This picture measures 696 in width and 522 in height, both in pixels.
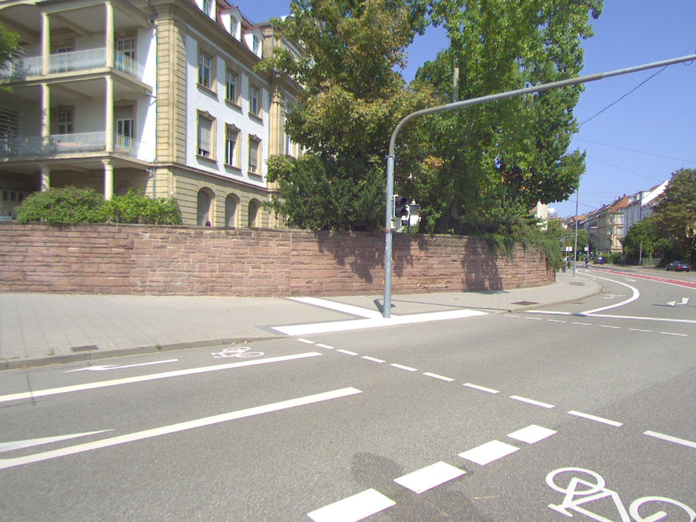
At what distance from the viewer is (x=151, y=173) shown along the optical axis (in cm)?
2736

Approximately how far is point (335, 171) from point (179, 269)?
6.16 m

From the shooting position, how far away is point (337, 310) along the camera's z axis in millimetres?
12961

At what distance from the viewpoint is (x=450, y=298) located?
16612 mm

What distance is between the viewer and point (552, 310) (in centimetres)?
1412

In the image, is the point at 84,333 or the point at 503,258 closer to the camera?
the point at 84,333

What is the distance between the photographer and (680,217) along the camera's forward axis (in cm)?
6740

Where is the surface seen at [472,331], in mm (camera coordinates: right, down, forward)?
(2726, 1470, 9835)

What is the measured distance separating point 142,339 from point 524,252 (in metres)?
19.2

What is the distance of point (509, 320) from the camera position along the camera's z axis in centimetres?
1177

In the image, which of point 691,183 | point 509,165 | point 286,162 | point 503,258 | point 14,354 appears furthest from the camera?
point 691,183

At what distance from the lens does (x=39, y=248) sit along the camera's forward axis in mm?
14842

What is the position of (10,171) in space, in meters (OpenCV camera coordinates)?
(-22.04, -5.62, 30.94)

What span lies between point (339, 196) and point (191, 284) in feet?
18.5

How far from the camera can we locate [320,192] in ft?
50.2

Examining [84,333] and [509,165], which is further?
[509,165]

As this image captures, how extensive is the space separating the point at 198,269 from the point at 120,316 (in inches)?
198

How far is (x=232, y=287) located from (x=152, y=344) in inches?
310

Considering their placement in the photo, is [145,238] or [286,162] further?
[286,162]

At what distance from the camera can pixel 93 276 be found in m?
15.0

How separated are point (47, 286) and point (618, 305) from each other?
1912 centimetres

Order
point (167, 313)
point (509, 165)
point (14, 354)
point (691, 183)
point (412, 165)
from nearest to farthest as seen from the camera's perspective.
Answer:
point (14, 354) → point (167, 313) → point (412, 165) → point (509, 165) → point (691, 183)

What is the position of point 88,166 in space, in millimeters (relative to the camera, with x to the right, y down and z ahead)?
(-15651, -5478, 28343)
